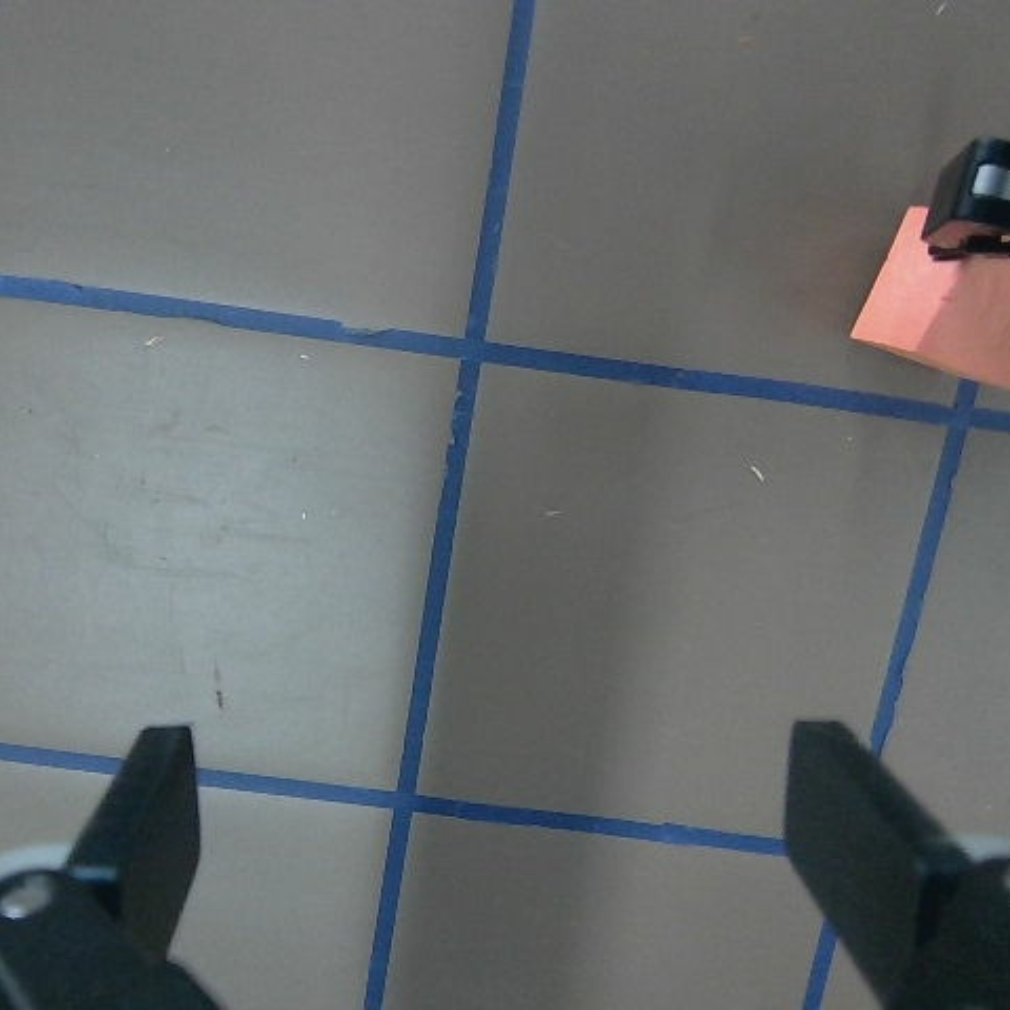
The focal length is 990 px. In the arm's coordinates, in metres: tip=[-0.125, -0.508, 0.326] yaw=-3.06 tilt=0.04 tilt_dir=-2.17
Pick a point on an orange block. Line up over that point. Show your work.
Orange block: at (979, 316)
Going straight down, the gripper lands at: (443, 462)
Offset right in the picture ≈ 0.221 m
Offset up in the picture ≈ 0.064 m
Picture right, in the arm's axes = (cos(yaw), sin(yaw)) = (cos(-3.06), sin(-3.06)) = (-0.997, -0.082)
Picture up, in the arm's axes = (-sin(yaw), cos(yaw)) = (0.082, -0.997)
Move = offset right × picture right + offset up × picture up = 0.221 × (-0.997, -0.082) + 0.064 × (0.082, -0.997) = (-0.215, -0.082) m
Goal = tip + move = (-0.125, -0.508) + (-0.215, -0.082) = (-0.340, -0.590) m
Distance to move = √((-0.215)² + (-0.082)²) = 0.230 m
Lined up before moving (within 0.02 m)? 0.230 ≥ 0.02, so no
